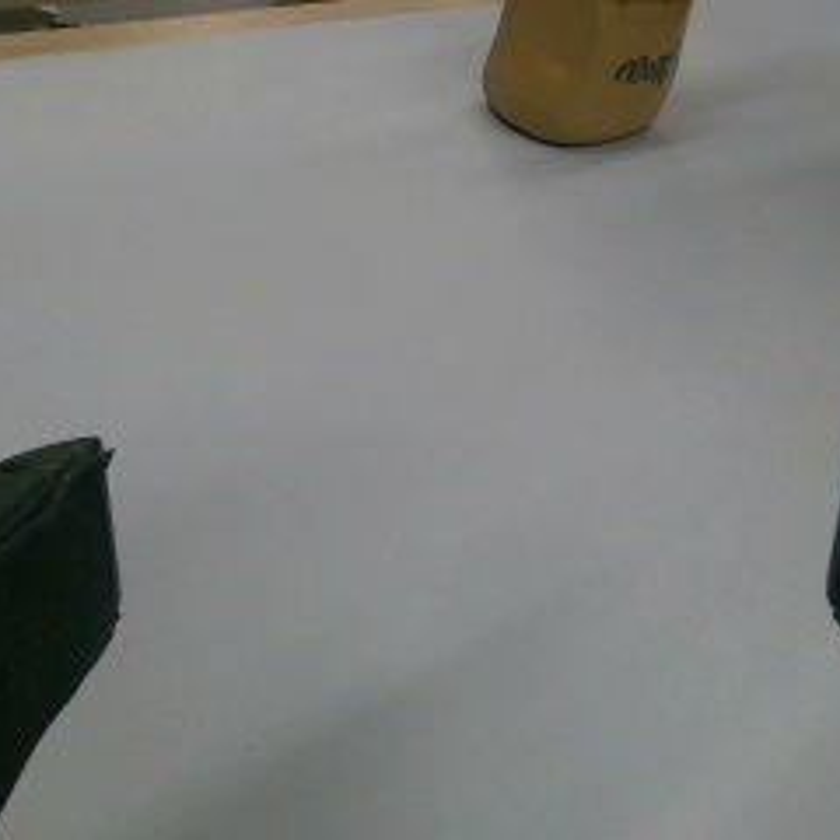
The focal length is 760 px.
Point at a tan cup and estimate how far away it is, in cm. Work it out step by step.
Position in the image: (586, 54)
Opposite edges: (484, 71), (673, 71)
Size in the image = 673 - 484 = 189 px
Actual size ≈ 8.0 cm
Distance = focal length * actual size / size in the image = 760 * 8.0 / 189 = 32.2 cm
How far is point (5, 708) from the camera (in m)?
0.070
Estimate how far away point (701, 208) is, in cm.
30.3
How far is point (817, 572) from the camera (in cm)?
17.6
